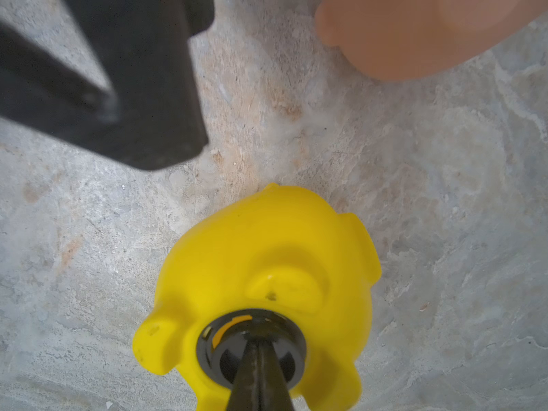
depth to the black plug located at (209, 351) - 0.085 m
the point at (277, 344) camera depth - 0.084 m
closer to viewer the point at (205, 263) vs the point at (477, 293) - The point at (205, 263)
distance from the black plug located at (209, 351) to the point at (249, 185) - 0.118 m
